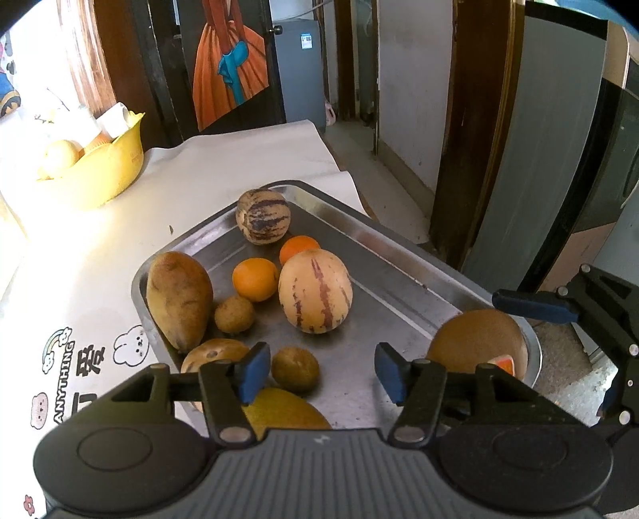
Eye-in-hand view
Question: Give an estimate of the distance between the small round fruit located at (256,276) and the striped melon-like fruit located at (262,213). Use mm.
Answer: Approximately 57 mm.

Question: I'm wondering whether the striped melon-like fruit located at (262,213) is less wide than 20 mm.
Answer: Nope.

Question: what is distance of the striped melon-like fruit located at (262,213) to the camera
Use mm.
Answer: Approximately 233 mm.

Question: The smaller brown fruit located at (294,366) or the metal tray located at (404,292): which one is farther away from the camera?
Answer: The metal tray.

